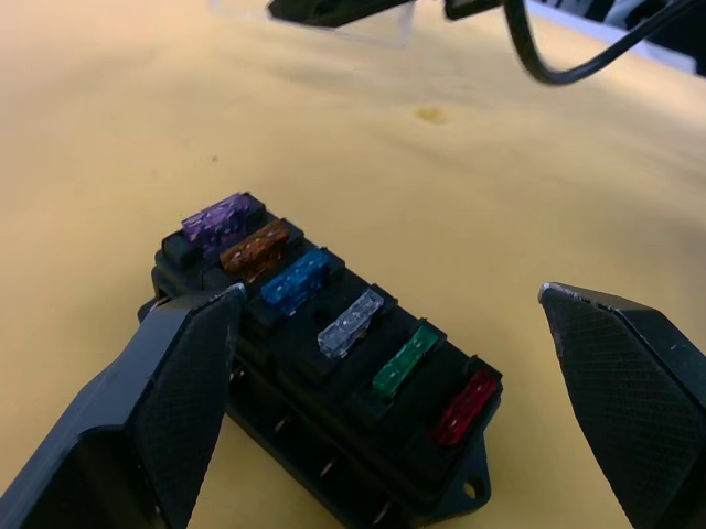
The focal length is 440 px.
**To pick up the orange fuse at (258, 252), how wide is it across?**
0.4 inches.

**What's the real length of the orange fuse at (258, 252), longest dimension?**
0.8 inches.

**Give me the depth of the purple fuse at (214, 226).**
4.9 inches.

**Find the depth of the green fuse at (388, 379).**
4.0 inches.

